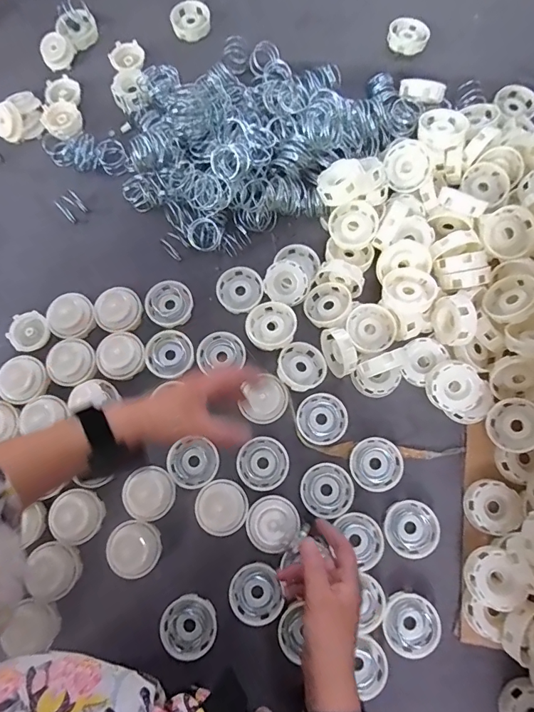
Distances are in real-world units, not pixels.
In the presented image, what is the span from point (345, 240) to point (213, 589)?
45.3cm

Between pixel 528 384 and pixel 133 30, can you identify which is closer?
pixel 528 384

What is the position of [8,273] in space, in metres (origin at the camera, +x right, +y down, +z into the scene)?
(-0.374, -0.120, 0.601)

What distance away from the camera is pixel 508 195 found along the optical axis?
551 millimetres

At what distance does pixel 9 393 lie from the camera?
514 millimetres

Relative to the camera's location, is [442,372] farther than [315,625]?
Yes

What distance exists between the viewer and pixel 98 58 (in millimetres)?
643

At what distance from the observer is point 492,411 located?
49.4cm

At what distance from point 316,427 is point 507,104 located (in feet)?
1.80

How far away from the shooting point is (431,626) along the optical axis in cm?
45.6

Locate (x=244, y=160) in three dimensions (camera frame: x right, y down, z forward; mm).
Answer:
(-28, -241, 511)

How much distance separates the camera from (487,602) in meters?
0.43

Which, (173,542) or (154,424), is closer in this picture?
(154,424)

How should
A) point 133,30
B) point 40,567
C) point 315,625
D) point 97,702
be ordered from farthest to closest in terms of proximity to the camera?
1. point 133,30
2. point 40,567
3. point 315,625
4. point 97,702

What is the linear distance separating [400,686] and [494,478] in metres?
0.25

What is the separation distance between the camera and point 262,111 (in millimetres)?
578

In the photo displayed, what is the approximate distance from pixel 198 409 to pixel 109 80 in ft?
1.81

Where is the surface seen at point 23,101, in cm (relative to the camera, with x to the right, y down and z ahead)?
(-35.3, -36.8, 60.0)

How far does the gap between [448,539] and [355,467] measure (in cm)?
13.0

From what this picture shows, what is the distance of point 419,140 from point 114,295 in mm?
442

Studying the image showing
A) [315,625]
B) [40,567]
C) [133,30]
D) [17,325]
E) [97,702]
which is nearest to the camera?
[97,702]

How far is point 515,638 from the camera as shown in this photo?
16.34 inches

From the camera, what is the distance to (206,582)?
0.48m
